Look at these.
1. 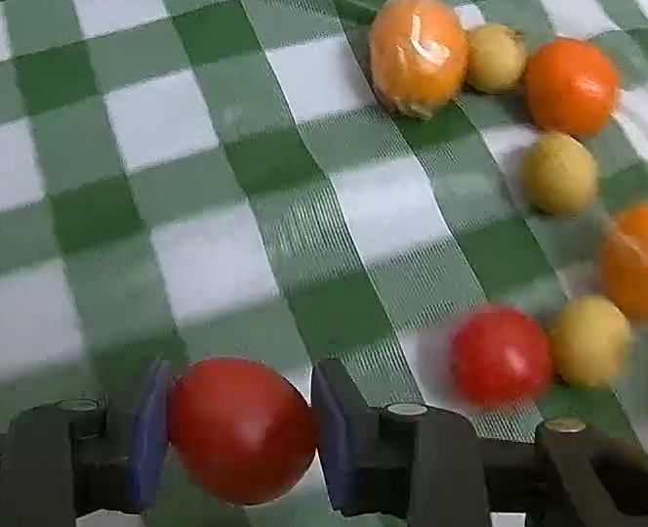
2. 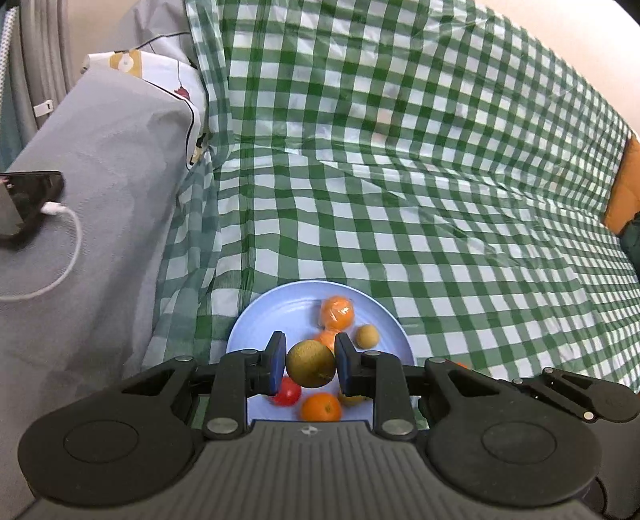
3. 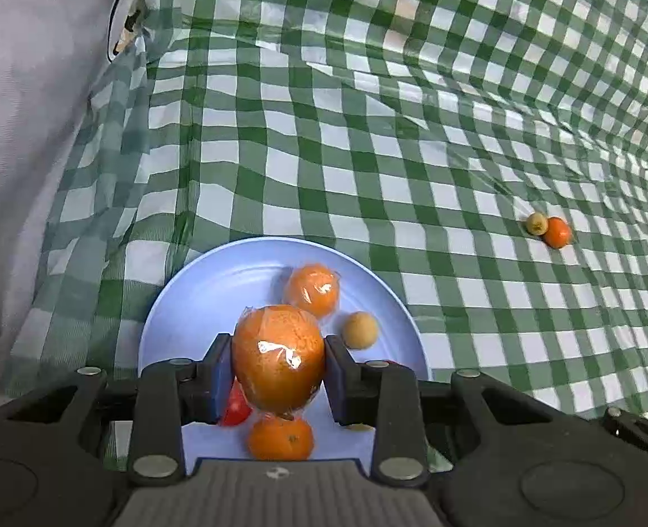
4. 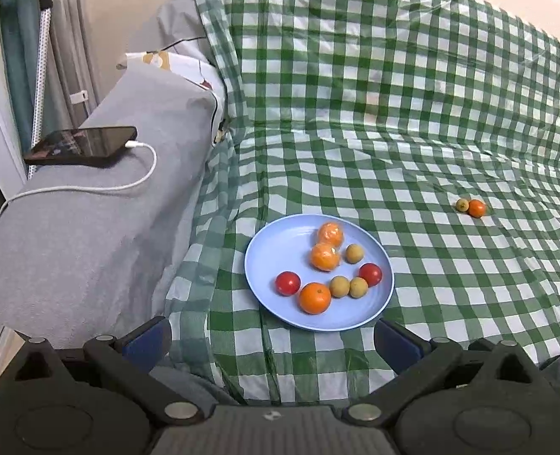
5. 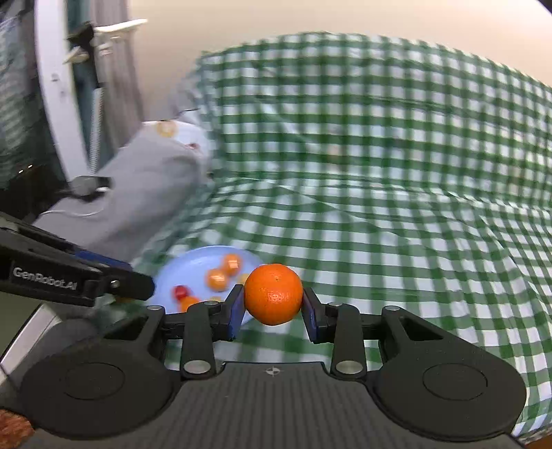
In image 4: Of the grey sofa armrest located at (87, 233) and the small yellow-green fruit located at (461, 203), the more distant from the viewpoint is the small yellow-green fruit.
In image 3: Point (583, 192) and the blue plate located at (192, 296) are 57.8 cm apart.
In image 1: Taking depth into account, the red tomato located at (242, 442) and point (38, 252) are 11.6 cm apart.
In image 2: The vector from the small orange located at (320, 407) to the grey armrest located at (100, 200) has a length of 27.2 cm.
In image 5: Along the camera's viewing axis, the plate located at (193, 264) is 47.1 cm out.
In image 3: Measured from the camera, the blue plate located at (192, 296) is 27.1 cm away.
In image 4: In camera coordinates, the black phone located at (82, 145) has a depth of 32.1 cm.
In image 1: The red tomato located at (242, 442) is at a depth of 13.3 cm.
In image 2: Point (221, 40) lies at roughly 38.7 cm from the camera.
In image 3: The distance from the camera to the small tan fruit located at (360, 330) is 29.8 cm.
